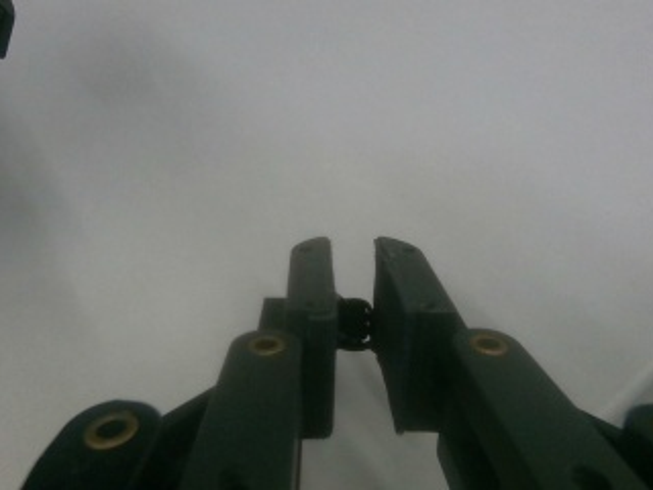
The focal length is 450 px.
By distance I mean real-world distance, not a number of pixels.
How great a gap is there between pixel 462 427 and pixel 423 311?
1.8 centimetres

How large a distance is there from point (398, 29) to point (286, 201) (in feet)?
0.39

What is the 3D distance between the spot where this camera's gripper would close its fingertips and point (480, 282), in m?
0.05

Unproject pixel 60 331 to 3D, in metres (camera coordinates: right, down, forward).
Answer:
(-0.082, 0.027, 0.133)

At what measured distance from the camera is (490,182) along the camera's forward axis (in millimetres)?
162

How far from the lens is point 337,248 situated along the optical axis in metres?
0.15

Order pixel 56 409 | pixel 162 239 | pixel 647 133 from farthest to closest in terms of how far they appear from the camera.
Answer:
pixel 647 133 → pixel 162 239 → pixel 56 409

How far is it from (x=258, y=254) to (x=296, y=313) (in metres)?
0.07

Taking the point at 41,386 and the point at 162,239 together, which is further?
the point at 162,239

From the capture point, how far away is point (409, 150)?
171 mm

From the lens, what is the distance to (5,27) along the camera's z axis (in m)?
0.13

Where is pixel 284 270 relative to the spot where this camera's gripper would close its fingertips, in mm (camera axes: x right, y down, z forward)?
(-19, 2, 31)

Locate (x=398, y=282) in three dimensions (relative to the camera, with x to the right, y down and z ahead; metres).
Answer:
(0.013, 0.007, 0.081)

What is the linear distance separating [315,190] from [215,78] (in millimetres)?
82

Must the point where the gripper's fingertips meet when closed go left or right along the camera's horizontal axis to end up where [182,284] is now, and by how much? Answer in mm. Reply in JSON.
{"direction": "left", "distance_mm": 52}

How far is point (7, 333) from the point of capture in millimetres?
133

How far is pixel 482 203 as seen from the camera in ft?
0.51

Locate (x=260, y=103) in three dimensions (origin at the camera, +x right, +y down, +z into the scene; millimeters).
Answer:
(-29, -61, 189)

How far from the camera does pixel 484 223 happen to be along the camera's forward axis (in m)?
0.15

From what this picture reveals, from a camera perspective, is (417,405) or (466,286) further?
(466,286)

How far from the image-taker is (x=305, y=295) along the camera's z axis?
79 millimetres

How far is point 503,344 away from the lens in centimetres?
7.0

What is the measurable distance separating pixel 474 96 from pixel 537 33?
0.06m

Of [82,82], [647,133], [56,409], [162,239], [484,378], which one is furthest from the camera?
[82,82]

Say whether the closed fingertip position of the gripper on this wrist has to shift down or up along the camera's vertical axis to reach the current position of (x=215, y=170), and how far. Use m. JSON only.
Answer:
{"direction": "up", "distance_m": 0.035}

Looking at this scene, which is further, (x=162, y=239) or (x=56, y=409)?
(x=162, y=239)
